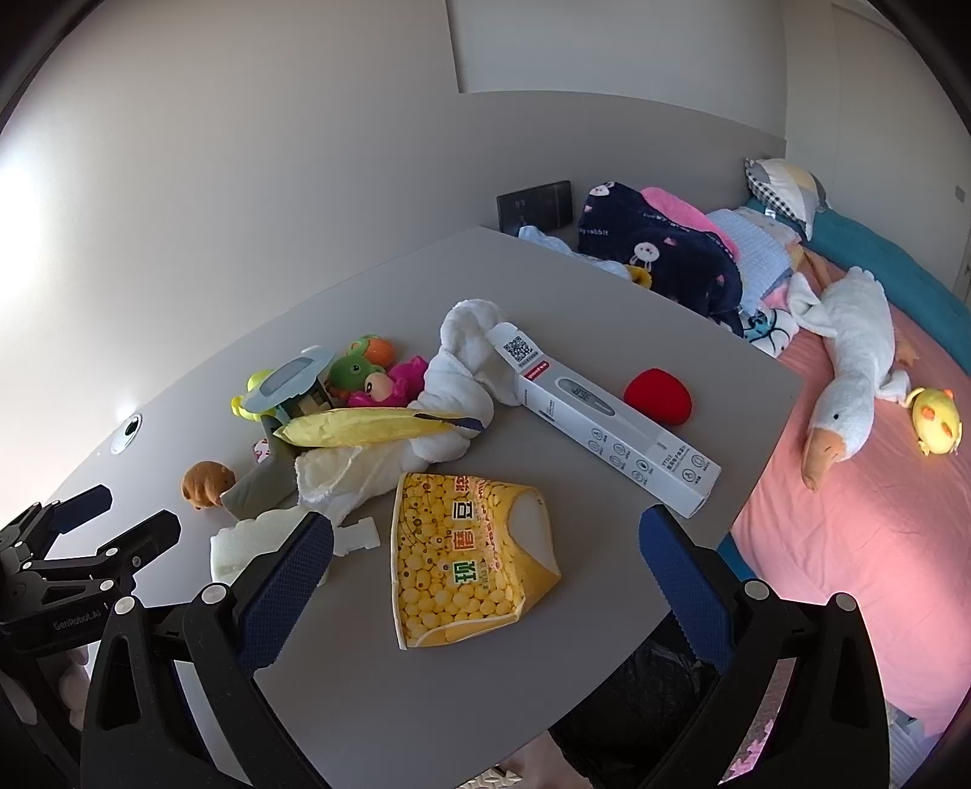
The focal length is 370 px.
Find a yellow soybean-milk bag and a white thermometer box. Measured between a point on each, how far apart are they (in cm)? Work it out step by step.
Yellow soybean-milk bag: pixel (473, 560), depth ≈ 17.9 cm
White thermometer box: pixel (601, 423), depth ≈ 21.2 cm
Difference across the image ≈ 10.1 cm
Depth difference = 21.2 - 17.9 = 3.3 cm
Straight-line distance = √(difference across the image² + depth difference²) = √(10.1² + 3.3²) = 10.6 cm
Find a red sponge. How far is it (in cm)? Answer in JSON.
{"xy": [655, 392], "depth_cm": 23.2}
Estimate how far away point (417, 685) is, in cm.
14.5
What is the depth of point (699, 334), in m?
0.30
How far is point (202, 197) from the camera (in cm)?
27.2
